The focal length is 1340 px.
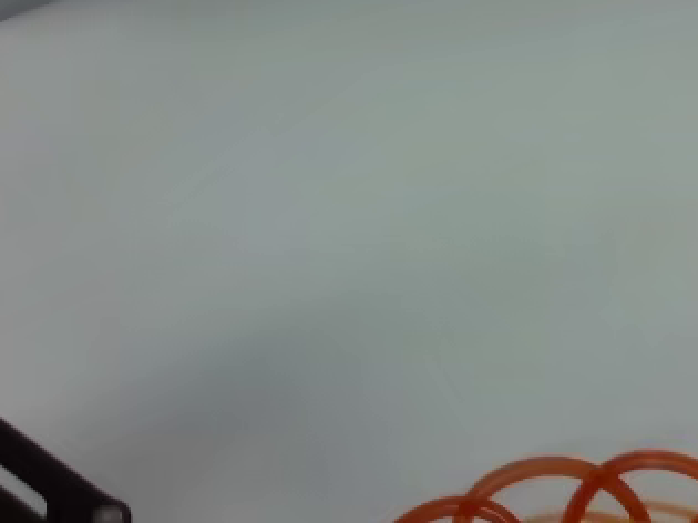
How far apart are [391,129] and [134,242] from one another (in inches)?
3.96

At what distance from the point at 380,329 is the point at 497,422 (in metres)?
0.057

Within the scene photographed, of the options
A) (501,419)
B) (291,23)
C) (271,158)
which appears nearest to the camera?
(501,419)

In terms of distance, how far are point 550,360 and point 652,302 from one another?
0.035 m

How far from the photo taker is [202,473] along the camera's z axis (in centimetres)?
38.3

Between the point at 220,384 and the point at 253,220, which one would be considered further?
the point at 253,220

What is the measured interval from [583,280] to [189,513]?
132 millimetres

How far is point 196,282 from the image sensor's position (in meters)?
0.450

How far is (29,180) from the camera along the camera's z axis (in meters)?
0.528

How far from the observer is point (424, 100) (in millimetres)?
497

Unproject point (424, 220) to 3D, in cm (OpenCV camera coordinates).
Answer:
(2.5, -1.4, 44.2)

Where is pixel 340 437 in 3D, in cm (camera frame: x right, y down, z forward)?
(-0.2, 4.9, 37.8)

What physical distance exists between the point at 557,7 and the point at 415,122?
0.277 feet

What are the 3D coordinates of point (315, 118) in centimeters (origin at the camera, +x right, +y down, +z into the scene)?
(-1.3, -5.4, 50.8)

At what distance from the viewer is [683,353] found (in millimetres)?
366

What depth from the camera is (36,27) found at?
63.6cm

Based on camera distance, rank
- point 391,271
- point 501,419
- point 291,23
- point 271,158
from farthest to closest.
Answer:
point 291,23
point 271,158
point 391,271
point 501,419

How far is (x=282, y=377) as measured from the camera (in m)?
0.404

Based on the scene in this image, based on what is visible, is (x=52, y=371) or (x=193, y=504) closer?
(x=193, y=504)

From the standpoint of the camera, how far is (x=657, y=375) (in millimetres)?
363

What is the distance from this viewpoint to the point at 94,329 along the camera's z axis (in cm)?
44.6
